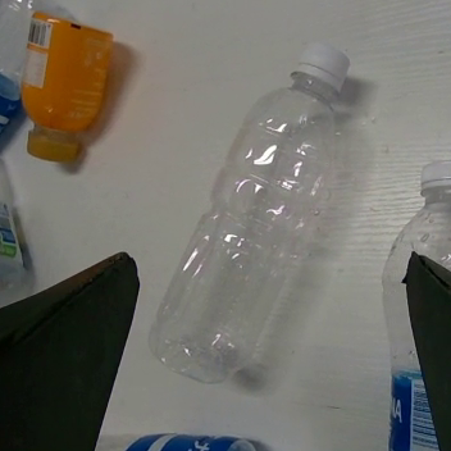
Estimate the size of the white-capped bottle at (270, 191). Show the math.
True span ~ 21.0 cm
Edges: (188, 375), (335, 49)
Span in pixels = sqrt((335 - 188)**2 + (375 - 49)**2) = 358 px
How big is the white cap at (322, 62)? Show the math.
True span ~ 2.9 cm
Edges: (303, 53), (346, 74)
Span in pixels = sqrt((346 - 303)**2 + (74 - 53)**2) = 48 px
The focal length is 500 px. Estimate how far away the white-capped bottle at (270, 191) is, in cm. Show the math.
Distance from the camera = focal length * true span / span in pixels = 500 * 21.0 / 358 = 29.3 cm
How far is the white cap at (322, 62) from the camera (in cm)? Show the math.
Distance from the camera = focal length * true span / span in pixels = 500 * 2.9 / 48 = 30.2 cm
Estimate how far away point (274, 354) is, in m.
0.322
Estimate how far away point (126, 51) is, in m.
0.448
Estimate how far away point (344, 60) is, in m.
0.306
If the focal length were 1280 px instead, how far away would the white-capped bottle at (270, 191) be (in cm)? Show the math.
Distance from the camera = focal length * true span / span in pixels = 1280 * 21.0 / 358 = 75.1 cm
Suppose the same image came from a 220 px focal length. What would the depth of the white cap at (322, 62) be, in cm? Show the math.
Distance from the camera = focal length * true span / span in pixels = 220 * 2.9 / 48 = 13.3 cm
